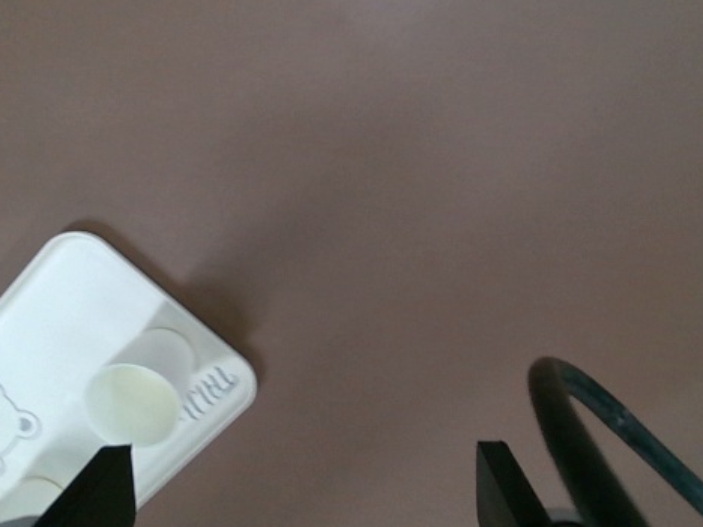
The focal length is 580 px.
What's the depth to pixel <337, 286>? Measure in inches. 19.7
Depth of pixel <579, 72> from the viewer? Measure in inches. 17.4
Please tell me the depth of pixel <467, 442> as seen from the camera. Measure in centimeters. 55.3
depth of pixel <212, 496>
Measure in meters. 0.577
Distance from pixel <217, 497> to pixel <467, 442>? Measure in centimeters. 25.1
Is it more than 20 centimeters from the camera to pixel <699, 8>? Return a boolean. true
